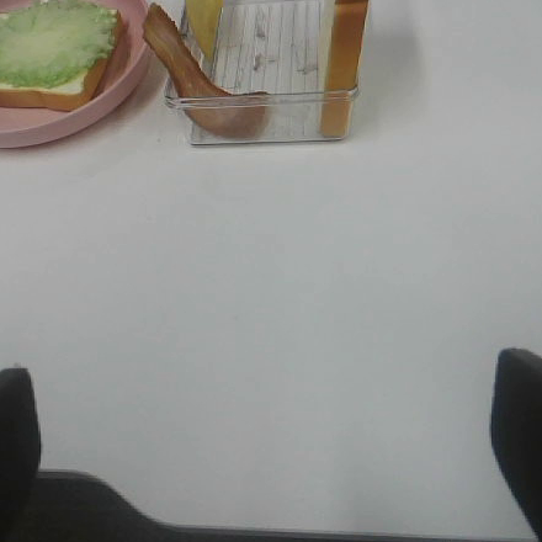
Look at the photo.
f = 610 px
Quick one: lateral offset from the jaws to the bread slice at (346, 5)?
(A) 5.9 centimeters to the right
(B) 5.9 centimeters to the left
(A) 5.9 centimeters to the right
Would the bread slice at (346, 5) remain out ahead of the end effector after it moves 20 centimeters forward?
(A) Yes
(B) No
(A) Yes
